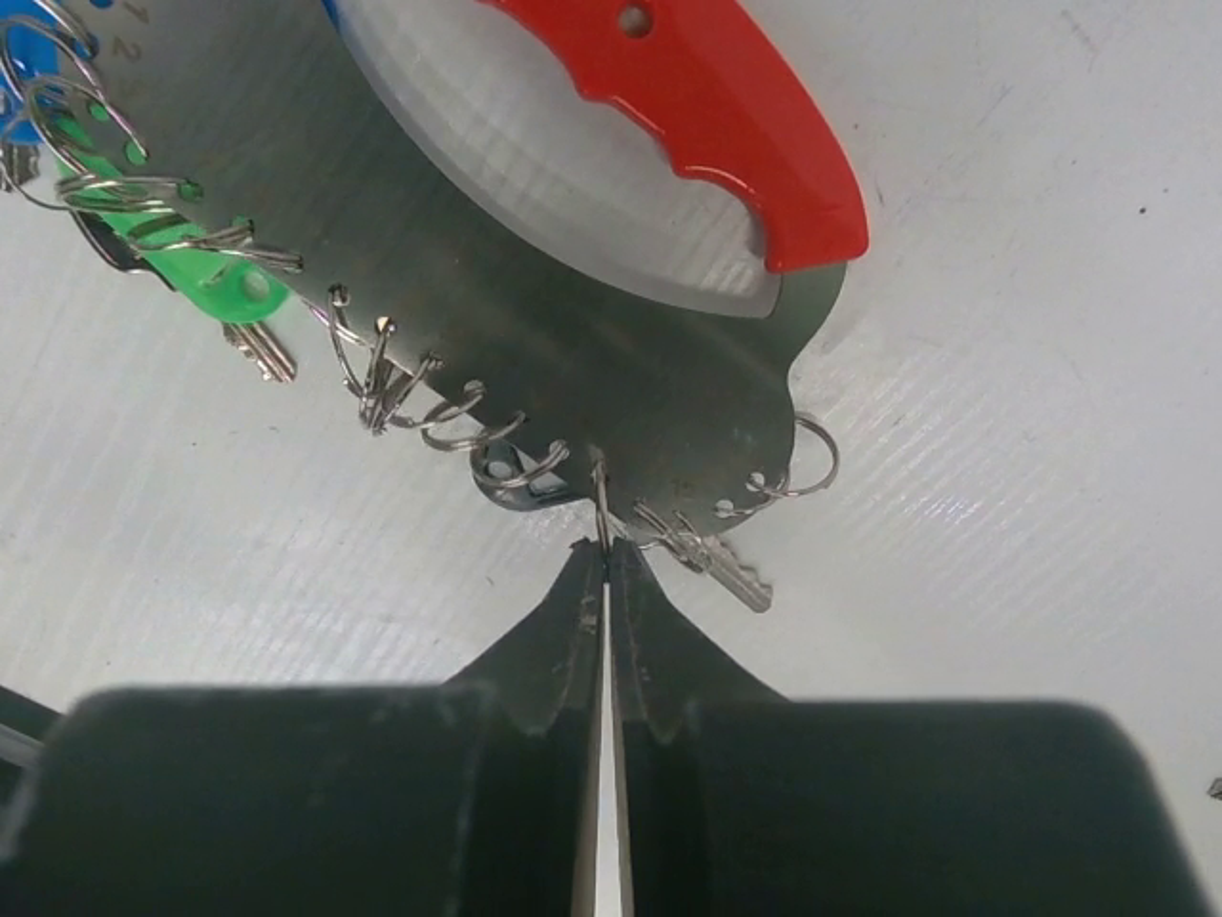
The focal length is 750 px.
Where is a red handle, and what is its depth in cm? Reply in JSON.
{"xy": [690, 67], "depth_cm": 12.9}
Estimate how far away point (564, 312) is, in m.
0.15
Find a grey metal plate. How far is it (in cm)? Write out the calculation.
Location: (249, 100)
Endpoints: (99, 72), (792, 421)
Span in pixels = sqrt((792 - 99)^2 + (421 - 72)^2) = 776 px
True span ≈ 14.0 cm
Distance from the camera = focal length * true span / span in pixels = 750 * 14.0 / 776 = 13.5 cm
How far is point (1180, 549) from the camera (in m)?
0.18
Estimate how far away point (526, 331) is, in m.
0.15
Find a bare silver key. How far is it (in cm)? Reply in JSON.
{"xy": [252, 342], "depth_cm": 15.5}
